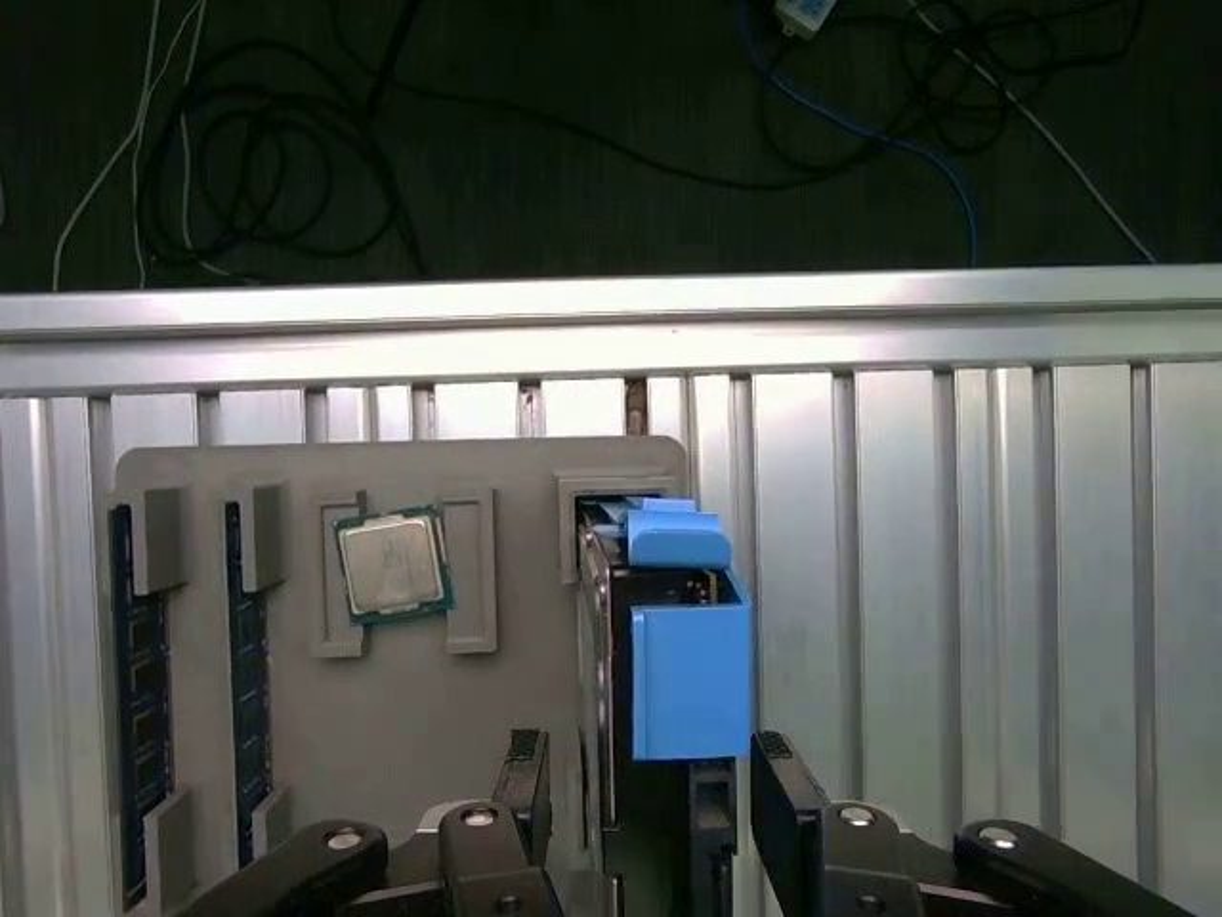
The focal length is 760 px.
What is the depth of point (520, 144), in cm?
109.6
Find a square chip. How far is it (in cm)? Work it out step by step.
Location: (392, 553)
Opposite edges: (344, 573), (445, 556)
Size in pixels = sqrt((445 - 344)**2 + (573 - 556)**2) = 102 px
Actual size ~ 3.6 cm
Distance from the camera = focal length * actual size / size in pixels = 760 * 3.6 / 102 = 26.8 cm
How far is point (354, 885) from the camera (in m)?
0.098
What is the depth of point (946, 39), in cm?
112.1
